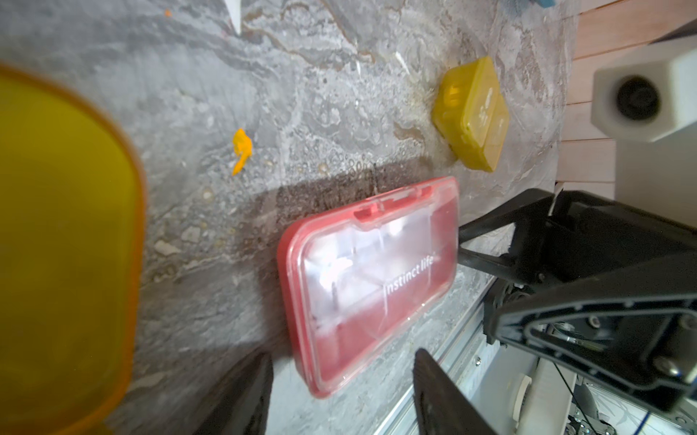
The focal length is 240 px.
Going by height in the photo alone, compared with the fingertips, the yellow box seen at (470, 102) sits higher.
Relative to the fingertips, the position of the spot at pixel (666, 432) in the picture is lower.
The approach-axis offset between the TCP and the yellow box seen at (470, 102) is 8.4cm.
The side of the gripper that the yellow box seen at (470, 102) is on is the right.
